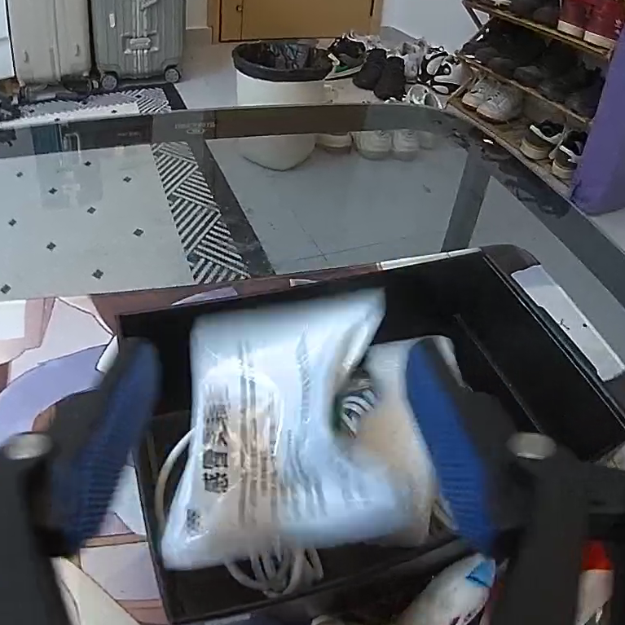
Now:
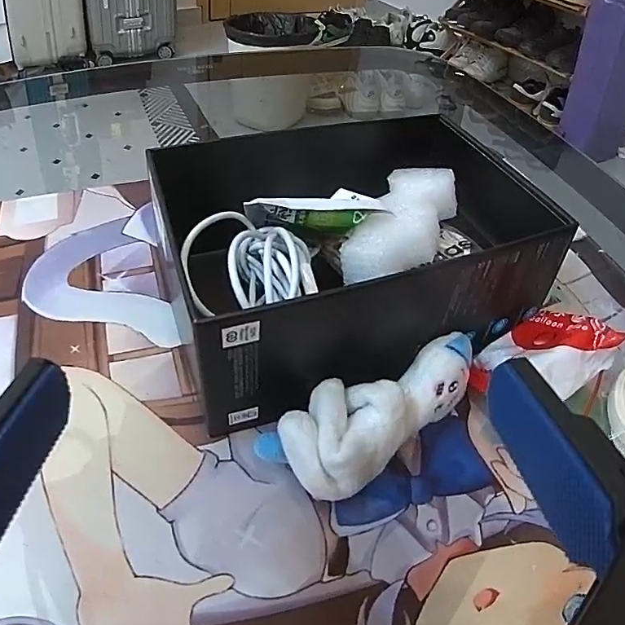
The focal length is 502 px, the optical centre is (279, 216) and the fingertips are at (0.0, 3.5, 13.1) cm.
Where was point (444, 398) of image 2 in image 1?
out of view
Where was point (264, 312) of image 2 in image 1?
[259, 603]
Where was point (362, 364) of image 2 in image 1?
[365, 594]
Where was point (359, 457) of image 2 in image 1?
out of view
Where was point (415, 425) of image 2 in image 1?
out of view
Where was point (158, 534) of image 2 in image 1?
out of view
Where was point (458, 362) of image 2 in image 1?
[479, 592]
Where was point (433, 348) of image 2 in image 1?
[450, 580]
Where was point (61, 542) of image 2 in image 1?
out of view
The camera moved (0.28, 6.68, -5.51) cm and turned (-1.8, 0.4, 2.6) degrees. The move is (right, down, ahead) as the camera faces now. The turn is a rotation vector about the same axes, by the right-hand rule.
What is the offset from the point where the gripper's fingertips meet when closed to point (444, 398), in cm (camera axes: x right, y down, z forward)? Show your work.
Match in image 1: out of view, so can't triangulate
Depth ≈ 18.7 cm
Right of the camera ≈ 6.7 cm
Down from the camera ≈ 7.4 cm
Offset = (right, down, depth) - fingertips = (6.7, 7.4, 18.7) - (0.0, 3.5, 13.1) = (6.7, 3.9, 5.6) cm
If I closed now, would that point be between the fingertips? no
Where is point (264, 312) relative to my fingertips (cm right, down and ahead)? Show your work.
Match in image 1: (259, 603)
Lens distortion: too large to triangulate
Depth ≈ 15.7 cm
Right of the camera = (x - centre x) · depth / focal length = (264 - 279) · 15.7 / 502 = -0.5 cm
Down from the camera = (y - centre y) · depth / focal length = (312 - 216) · 15.7 / 502 = 3.0 cm
Offset = (right, down, depth) - fingertips = (-0.5, 3.0, 15.7) - (0.0, 3.5, 13.1) = (-0.5, -0.5, 2.6) cm
If I closed now, would that point be between the fingertips? no
